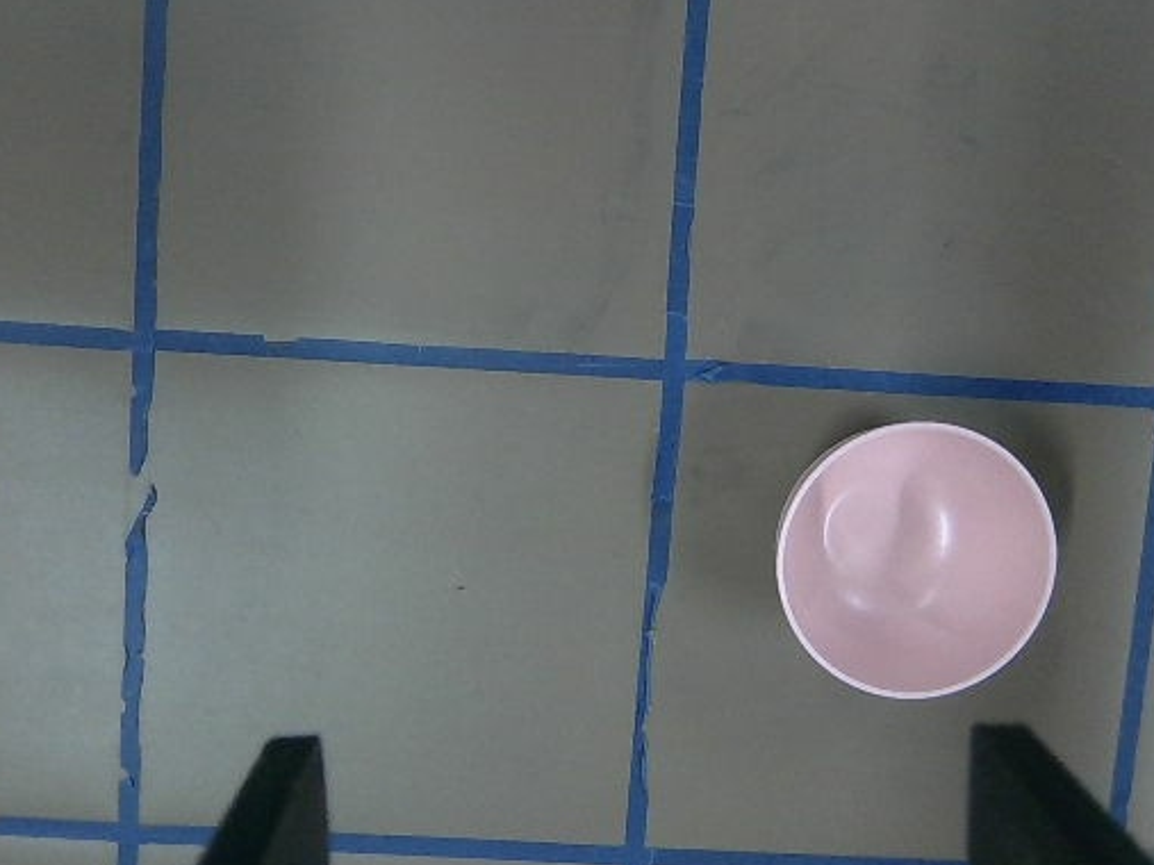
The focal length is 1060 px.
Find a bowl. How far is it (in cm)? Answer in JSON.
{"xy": [918, 542], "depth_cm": 49.9}
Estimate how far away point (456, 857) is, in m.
0.511
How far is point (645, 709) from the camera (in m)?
0.507
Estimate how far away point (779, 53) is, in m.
0.479
